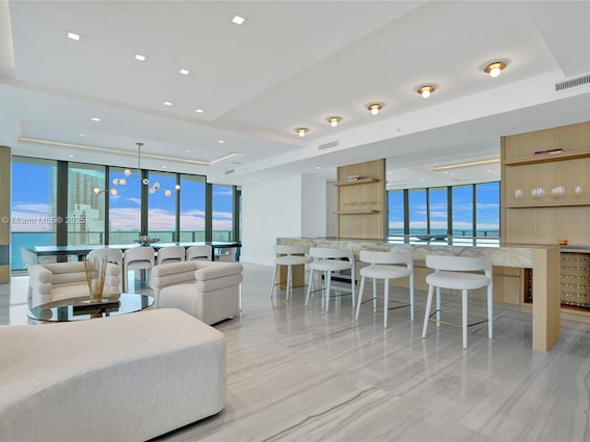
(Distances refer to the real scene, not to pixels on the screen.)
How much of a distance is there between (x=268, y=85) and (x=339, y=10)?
1391 mm

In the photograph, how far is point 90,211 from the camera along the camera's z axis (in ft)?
26.8

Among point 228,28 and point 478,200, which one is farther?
point 478,200

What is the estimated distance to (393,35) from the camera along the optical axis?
2.94 metres

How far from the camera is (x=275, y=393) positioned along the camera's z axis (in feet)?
7.14

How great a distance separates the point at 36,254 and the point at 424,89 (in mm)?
5732

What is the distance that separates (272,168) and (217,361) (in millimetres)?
6297

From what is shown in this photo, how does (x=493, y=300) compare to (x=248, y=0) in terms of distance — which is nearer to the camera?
(x=248, y=0)

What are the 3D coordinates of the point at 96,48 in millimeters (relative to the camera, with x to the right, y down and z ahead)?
(-1752, -1520, 2852)

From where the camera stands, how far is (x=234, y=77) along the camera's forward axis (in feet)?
11.3

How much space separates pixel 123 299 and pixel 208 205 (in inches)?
285

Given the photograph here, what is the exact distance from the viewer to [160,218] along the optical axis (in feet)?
30.6

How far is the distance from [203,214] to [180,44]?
786cm

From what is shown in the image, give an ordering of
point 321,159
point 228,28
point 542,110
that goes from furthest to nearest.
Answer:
point 321,159
point 542,110
point 228,28

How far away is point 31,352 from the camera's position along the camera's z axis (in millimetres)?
1504

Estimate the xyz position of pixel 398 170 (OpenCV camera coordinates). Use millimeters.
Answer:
(2688, -1316, 8742)

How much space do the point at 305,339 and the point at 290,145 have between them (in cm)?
413

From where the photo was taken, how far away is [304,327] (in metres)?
3.65

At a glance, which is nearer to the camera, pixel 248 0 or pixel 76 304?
pixel 248 0

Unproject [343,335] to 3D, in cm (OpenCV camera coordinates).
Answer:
(49, 117, 338)

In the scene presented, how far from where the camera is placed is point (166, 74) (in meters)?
3.38

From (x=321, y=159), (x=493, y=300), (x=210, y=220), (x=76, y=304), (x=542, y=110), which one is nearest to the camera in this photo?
(x=76, y=304)

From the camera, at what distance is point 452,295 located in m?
5.21
